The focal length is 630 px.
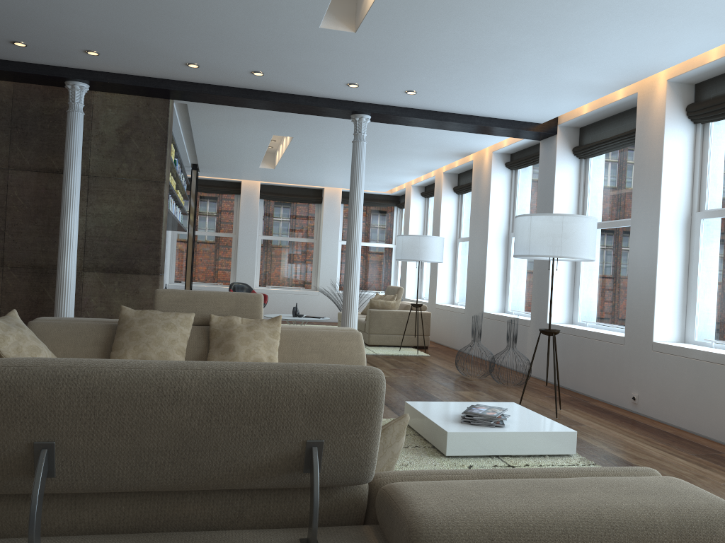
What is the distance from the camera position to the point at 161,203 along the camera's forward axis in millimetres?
6768

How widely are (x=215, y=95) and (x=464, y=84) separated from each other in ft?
8.30

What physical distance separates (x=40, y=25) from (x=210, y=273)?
29.5ft

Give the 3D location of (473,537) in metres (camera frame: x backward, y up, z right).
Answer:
(-1.15, -0.49, 0.20)

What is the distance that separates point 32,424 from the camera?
1.14 metres

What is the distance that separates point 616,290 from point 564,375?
109 cm

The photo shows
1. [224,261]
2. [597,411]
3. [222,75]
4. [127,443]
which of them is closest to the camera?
[127,443]

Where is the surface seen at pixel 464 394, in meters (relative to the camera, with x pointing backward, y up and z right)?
(-6.17, -1.21, 1.01)

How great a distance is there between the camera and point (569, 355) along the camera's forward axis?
6.84 meters

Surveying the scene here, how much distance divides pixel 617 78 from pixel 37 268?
595 cm

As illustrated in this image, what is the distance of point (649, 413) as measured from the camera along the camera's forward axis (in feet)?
18.2

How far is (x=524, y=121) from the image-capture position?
724cm

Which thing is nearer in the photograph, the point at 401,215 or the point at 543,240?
the point at 543,240

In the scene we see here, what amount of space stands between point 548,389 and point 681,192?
244 centimetres

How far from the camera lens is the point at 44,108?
21.3 ft

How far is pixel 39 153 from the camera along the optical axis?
6.49m

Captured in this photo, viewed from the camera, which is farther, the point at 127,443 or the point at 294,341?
the point at 294,341

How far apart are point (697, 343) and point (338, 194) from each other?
9.58 metres

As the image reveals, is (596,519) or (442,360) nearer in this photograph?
(596,519)

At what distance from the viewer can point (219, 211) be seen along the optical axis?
13.9m

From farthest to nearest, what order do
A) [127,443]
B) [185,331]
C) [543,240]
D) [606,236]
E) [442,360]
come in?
[442,360]
[606,236]
[543,240]
[185,331]
[127,443]

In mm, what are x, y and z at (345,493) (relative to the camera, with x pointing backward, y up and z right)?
(-1369, -486, -36)

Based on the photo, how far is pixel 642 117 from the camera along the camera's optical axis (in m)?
5.86
